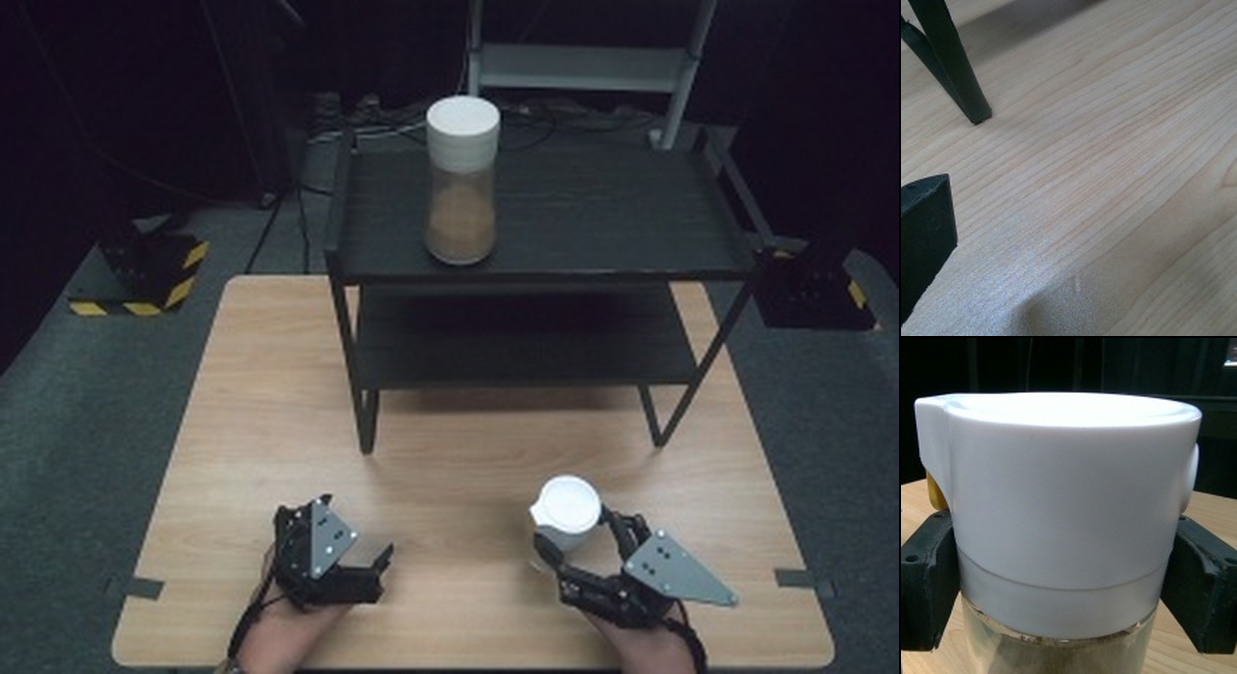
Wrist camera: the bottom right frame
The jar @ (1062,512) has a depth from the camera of 0.057 m.
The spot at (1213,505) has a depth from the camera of 0.443 m.
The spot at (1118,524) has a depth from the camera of 0.061 m.
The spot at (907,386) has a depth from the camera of 0.939 m.
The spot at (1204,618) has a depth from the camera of 0.074 m.
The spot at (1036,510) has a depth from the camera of 0.057 m.
